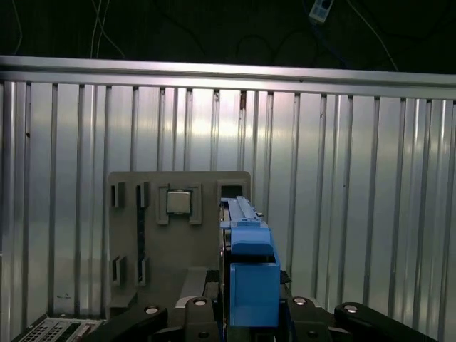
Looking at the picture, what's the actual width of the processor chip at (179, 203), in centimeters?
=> I'd say 3.3 cm.
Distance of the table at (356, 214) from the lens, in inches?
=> 16.8 in.
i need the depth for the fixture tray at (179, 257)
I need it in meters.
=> About 0.417 m from the camera.
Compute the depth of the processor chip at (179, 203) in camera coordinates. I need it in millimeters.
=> Depth: 401 mm.
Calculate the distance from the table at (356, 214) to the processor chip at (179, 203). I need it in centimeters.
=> It's about 26.6 cm.
